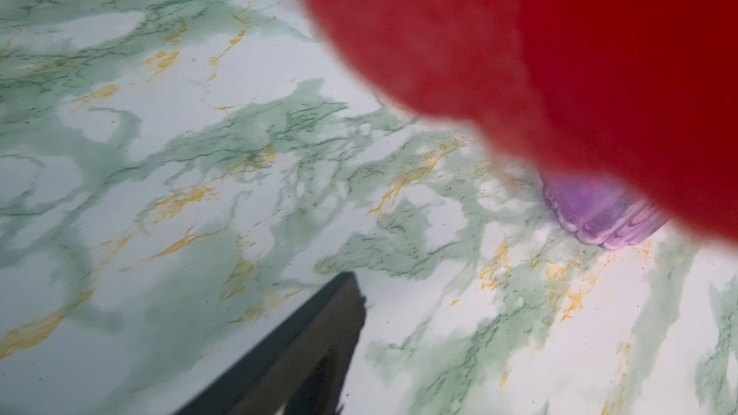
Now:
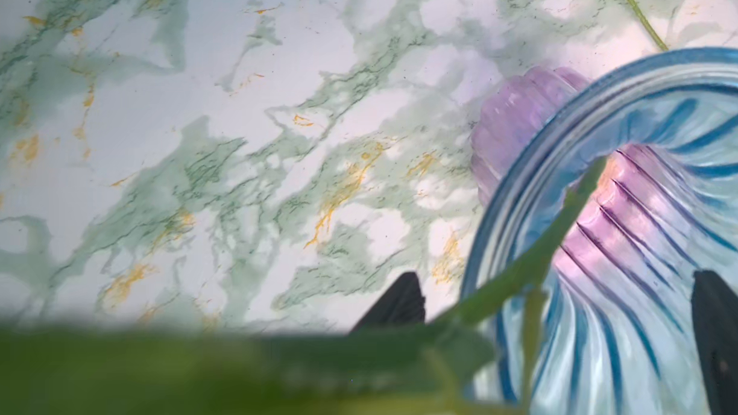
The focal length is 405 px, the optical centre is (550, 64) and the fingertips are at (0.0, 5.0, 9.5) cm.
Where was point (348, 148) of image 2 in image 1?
[429, 136]
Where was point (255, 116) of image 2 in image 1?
[363, 90]
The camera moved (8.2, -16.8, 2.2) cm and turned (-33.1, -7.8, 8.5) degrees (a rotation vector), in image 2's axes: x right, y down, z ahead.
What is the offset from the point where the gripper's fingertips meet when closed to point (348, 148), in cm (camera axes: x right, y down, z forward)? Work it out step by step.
In image 1: (429, 136)
Lens distortion: small
Corrected for the turn = (429, 136) rotated by (33.1, 7.8, -8.5) degrees = (477, -92)
Shift in y = -92 - 148 = -240 px
Pixels from centre = -92 - 64 = -156 px
Depth = (focal length · move down - pixels from centre · move ahead) / shift = (405 · (-16.8) - (-156) · 2.2) / (-240) = (-6804 - (-343.2)) / (-240) = -6460.8 / (-240) = 26.9 cm
Right of the camera ≈ -13.5 cm
Down from the camera ≈ 5.2 cm
Offset = (right, down, depth) - fingertips = (-13.5, 5.2, 26.9) - (0.0, 5.0, 9.5) = (-13.5, 0.2, 17.4) cm
Between the fingers? no
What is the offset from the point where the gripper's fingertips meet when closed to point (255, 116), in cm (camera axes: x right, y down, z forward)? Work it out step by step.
In image 1: (363, 90)
Lens distortion: small
Corrected for the turn = (363, 90) rotated by (33.1, 7.8, -8.5) degrees = (397, -131)
Shift in y = -131 - 116 = -247 px
Pixels from centre = -131 - 64 = -195 px
Depth = (focal length · move down - pixels from centre · move ahead) / shift = (405 · (-16.8) - (-195) · 2.2) / (-247) = (-6804 - (-429)) / (-247) = -6375 / (-247) = 25.8 cm
Right of the camera ≈ -18.9 cm
Down from the camera ≈ 3.1 cm
Offset = (right, down, depth) - fingertips = (-18.9, 3.1, 25.8) - (0.0, 5.0, 9.5) = (-18.9, -1.9, 16.3) cm
Between the fingers? no
